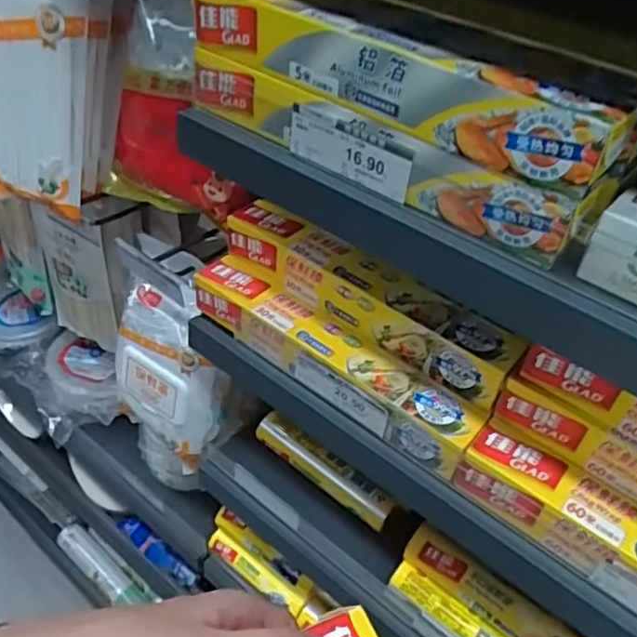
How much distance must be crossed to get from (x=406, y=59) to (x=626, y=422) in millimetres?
297

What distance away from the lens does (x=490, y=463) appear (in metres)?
0.486

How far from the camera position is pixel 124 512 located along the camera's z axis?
1.201 m

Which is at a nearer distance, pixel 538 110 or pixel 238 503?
pixel 538 110

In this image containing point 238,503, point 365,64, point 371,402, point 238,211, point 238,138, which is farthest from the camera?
point 238,503

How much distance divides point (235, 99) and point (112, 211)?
14.77 inches

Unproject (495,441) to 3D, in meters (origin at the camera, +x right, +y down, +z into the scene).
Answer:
(0.142, 0.098, 0.500)

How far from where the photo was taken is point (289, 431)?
800 millimetres

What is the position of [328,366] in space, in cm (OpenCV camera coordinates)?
(0.9, 4.2, 54.7)

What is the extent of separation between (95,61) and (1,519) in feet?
4.549

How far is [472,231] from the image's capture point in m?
0.397

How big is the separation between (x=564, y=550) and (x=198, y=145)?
1.390 ft

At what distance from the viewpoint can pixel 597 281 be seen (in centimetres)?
36.5

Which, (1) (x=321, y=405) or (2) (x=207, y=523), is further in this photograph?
(2) (x=207, y=523)

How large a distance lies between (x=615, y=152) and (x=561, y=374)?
0.188 meters

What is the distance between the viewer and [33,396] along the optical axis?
1.089 m

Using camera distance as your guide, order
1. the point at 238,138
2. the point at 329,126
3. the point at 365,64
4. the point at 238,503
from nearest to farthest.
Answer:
the point at 365,64, the point at 329,126, the point at 238,138, the point at 238,503

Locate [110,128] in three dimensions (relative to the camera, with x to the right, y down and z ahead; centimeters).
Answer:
(-24.4, -22.2, 72.5)

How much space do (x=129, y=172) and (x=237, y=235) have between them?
194 millimetres

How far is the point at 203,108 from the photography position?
1.662 feet

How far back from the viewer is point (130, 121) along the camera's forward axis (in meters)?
0.684

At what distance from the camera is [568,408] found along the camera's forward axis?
0.476 m

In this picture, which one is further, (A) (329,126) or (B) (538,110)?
(A) (329,126)
